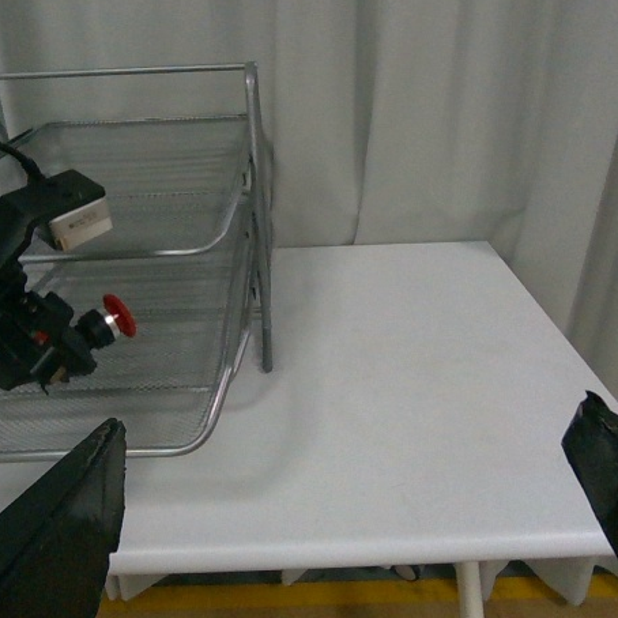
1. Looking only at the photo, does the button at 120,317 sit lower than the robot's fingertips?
no
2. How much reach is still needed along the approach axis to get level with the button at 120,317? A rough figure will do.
26 cm
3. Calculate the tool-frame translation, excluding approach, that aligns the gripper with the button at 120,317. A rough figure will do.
13 cm to the left / 14 cm down
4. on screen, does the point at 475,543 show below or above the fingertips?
below
